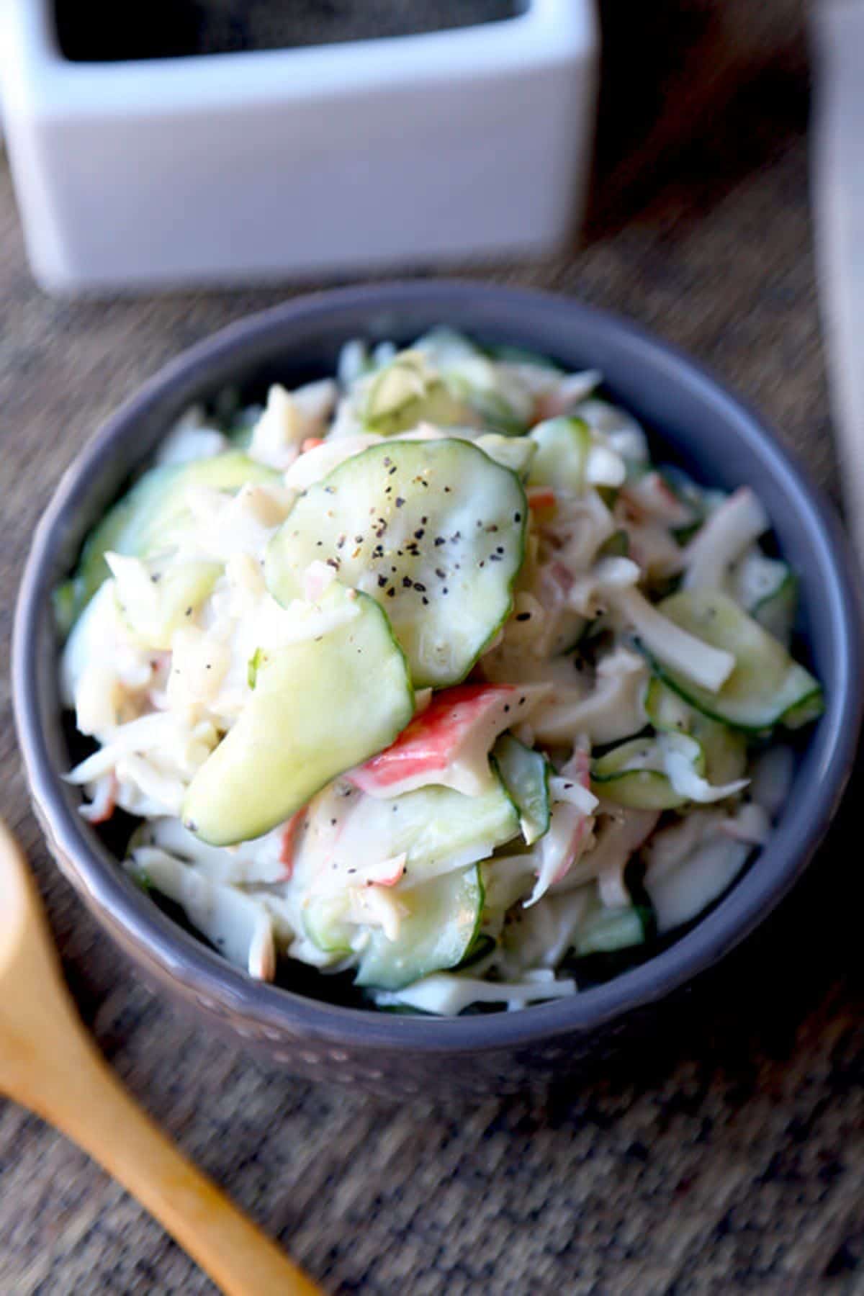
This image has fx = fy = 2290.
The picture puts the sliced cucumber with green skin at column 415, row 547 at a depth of 12.9 inches.
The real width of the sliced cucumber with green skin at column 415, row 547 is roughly 1.3 inches.
